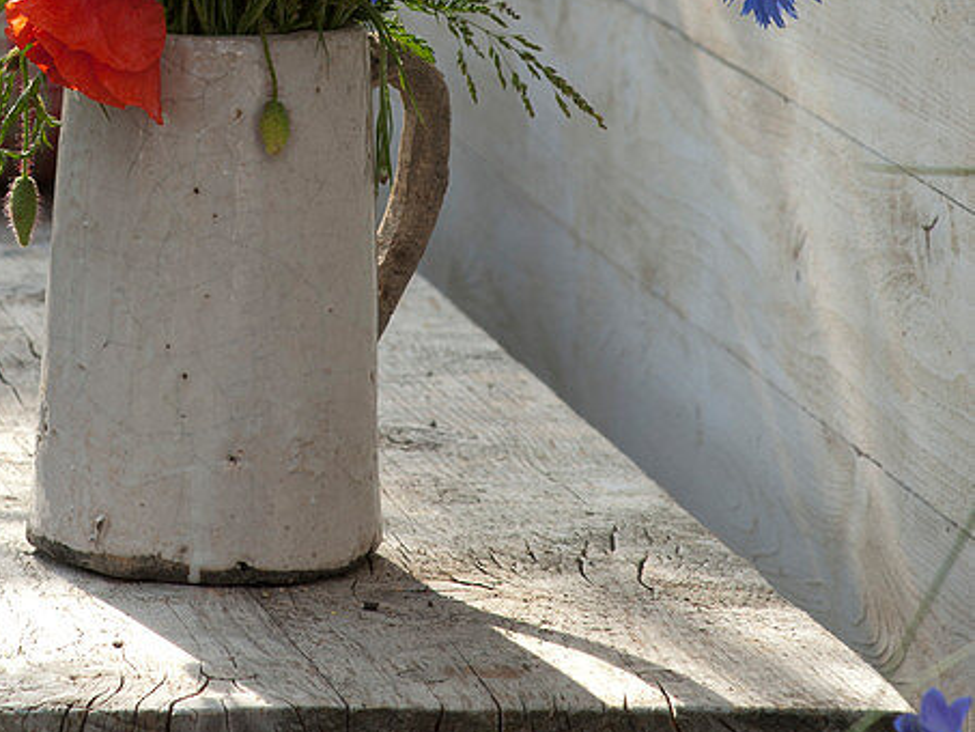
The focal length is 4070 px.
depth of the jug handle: 1.77m
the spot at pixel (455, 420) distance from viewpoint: 1.95m
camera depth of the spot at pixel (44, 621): 1.66m
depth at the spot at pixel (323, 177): 1.66m
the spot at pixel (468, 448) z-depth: 1.91m
